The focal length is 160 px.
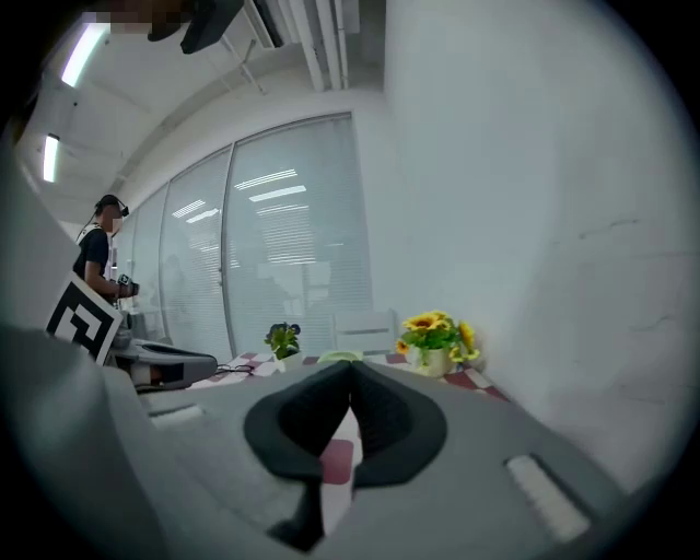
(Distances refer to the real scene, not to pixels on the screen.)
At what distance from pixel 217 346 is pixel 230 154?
1.636m

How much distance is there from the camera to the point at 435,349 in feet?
1.191

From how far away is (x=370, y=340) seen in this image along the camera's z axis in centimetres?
92.2

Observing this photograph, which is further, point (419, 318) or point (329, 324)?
point (329, 324)

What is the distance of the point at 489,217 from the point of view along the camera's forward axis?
0.979 feet

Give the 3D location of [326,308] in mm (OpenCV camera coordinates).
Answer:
(-171, 167, 986)

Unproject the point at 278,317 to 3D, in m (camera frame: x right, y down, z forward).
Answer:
(-0.500, 0.238, 1.016)

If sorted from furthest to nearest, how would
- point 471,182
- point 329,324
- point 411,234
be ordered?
point 329,324, point 411,234, point 471,182

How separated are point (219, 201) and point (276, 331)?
4.395ft

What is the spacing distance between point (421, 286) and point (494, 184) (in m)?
0.605

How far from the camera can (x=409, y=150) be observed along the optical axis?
2.345 ft

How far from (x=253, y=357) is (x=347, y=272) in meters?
0.647

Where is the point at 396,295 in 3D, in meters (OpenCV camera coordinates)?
(0.239, 0.083, 0.929)

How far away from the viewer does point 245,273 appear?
40.79 inches

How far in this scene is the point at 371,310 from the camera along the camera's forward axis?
96.2 cm

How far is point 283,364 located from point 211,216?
1407 mm

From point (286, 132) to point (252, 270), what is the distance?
113.3 cm

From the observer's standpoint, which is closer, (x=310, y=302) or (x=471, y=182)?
(x=471, y=182)

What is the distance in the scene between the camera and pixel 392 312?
915 mm

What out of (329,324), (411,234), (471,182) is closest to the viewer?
(471,182)

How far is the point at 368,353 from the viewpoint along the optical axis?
3.021ft

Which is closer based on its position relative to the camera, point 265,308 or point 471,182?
point 471,182

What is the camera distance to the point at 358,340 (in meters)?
0.928
